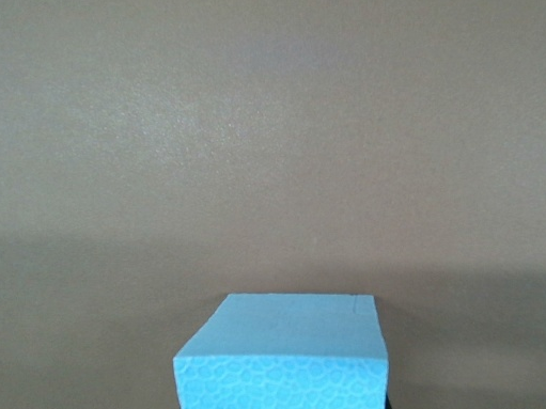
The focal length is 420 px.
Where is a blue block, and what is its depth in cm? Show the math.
Position in the image: (281, 378)
Opposite edges: (178, 397), (385, 397)
Apparent size = 385 - 178 = 207 px
Real size ≈ 5.9 cm
Depth = focal length × real size / apparent size = 420 × 5.9 / 207 = 12.0 cm
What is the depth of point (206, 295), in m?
0.175
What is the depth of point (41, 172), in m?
0.174
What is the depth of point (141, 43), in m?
0.167
